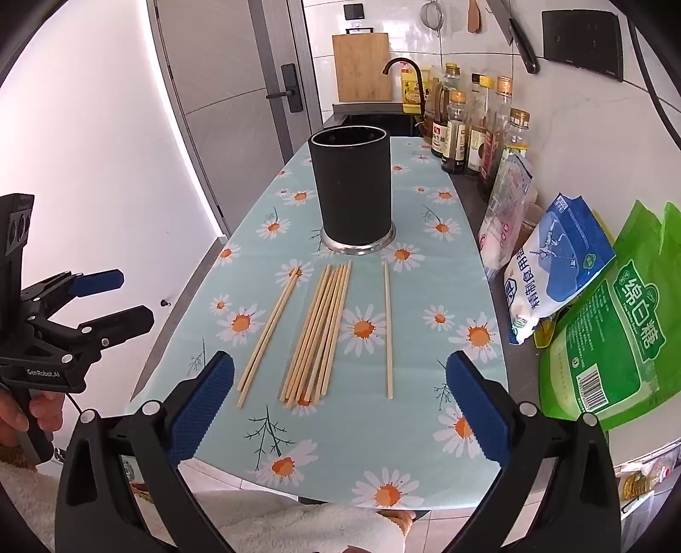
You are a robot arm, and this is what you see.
Q: Planning a pinch grasp: is the black cylindrical utensil holder at <351, 158> narrower than the 240 mm finger gap? Write 1 for yes and 0 for no.
A: 1
Q: i need the depth for the black cylindrical utensil holder at <351, 158>
Report lengths in millimeters. Just the number.
A: 279
